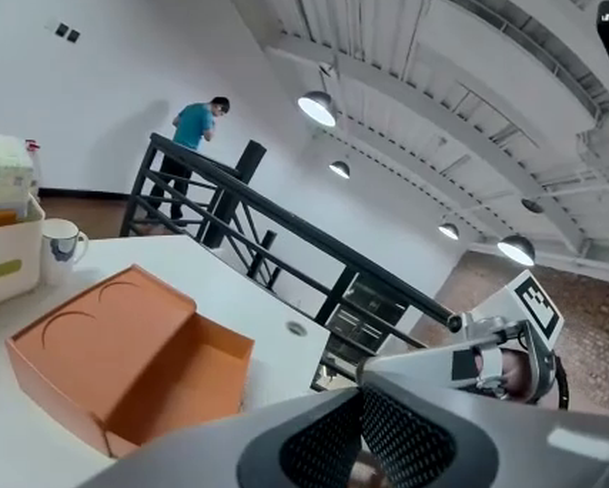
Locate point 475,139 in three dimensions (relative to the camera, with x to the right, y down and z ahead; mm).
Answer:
(1948, -1340, 1961)

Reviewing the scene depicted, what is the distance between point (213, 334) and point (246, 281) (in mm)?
330

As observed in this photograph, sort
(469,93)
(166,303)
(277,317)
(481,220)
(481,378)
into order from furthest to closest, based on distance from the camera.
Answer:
(481,220) > (469,93) > (277,317) > (166,303) > (481,378)

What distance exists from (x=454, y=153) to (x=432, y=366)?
389.1 cm

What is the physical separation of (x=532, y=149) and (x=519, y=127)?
68.1 centimetres

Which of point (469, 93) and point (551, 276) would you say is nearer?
point (469, 93)

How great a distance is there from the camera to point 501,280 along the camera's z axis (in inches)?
122.79

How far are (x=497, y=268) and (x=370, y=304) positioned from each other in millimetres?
3086

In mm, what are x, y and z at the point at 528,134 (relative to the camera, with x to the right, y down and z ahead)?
(1886, -1072, 1187)

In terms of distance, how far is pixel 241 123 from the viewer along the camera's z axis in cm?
332.1

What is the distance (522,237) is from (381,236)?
10.455 feet

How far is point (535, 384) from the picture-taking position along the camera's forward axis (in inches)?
2.98

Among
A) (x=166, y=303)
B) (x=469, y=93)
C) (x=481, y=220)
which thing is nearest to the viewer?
(x=166, y=303)

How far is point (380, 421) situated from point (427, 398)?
0.026 metres

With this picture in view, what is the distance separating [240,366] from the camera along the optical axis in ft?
1.189

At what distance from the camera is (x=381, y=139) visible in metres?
4.023

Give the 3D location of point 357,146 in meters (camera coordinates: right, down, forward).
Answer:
(1.144, -2.299, 4.748)

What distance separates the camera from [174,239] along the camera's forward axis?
27.60 inches

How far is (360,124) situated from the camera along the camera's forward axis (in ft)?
13.473

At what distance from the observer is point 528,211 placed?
236.9 centimetres

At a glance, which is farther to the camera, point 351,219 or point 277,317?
point 351,219

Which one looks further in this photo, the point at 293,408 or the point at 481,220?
the point at 481,220

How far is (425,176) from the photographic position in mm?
3837
